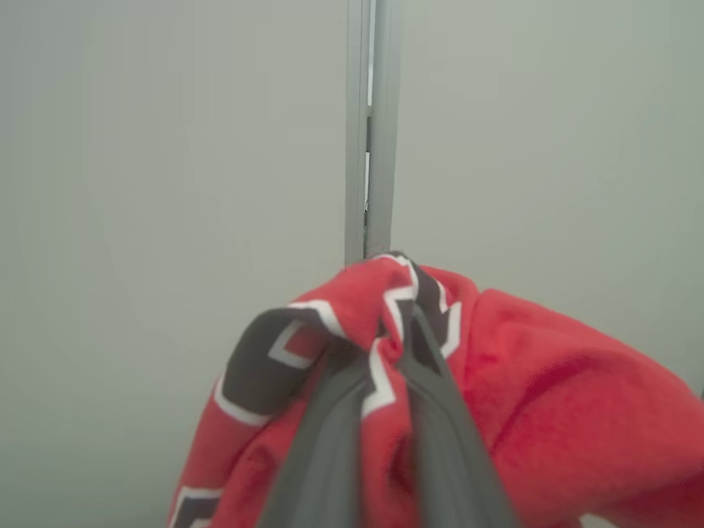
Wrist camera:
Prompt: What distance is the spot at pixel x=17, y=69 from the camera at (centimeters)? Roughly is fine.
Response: 45 cm.

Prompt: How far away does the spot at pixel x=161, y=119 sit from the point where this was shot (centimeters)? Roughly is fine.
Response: 50 cm.

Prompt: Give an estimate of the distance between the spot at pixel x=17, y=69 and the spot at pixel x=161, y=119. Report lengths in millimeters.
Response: 141 mm.

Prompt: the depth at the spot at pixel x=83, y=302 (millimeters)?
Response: 524 mm.

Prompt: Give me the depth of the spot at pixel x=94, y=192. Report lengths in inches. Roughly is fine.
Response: 20 in.

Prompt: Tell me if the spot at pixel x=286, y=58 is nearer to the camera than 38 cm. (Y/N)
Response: N.

